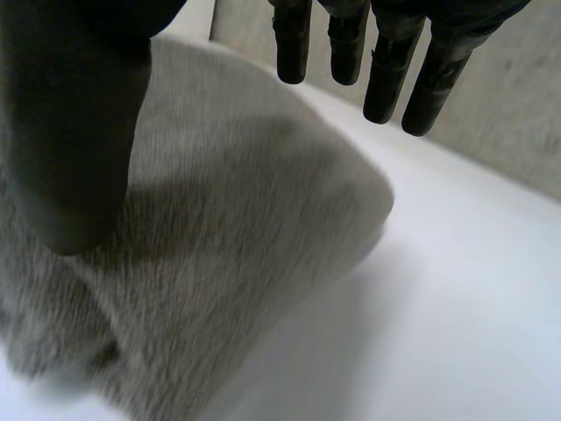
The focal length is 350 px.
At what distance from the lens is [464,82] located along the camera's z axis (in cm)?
56.5

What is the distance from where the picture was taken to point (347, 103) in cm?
69.5

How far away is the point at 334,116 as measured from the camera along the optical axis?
0.609m

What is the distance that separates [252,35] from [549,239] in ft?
2.363

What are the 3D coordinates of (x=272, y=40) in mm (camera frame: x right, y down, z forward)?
(-12, -383, 789)

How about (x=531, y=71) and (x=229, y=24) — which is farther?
(x=229, y=24)

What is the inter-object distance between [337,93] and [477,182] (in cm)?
33.7

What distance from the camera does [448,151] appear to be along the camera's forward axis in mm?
599

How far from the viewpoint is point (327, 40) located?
699 mm

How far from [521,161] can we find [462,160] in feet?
0.273

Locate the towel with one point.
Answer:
(202, 254)

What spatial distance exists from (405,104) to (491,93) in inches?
5.44

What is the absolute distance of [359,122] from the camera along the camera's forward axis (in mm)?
612

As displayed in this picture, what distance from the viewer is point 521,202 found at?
1.589 feet

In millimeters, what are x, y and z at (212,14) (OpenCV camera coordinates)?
(-164, -489, 868)

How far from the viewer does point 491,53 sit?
1.747 feet

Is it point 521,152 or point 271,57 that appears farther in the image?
point 271,57
